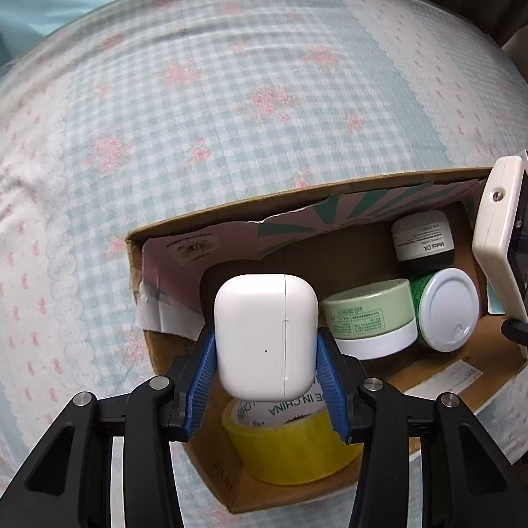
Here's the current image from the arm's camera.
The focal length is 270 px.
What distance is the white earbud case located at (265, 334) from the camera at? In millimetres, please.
Around 104 mm

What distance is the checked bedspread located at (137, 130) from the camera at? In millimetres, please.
Around 204 mm

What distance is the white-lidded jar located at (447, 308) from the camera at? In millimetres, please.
Around 181 mm

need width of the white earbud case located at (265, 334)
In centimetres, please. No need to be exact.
Around 4 cm

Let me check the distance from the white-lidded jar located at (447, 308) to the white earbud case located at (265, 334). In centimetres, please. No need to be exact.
Around 17 cm

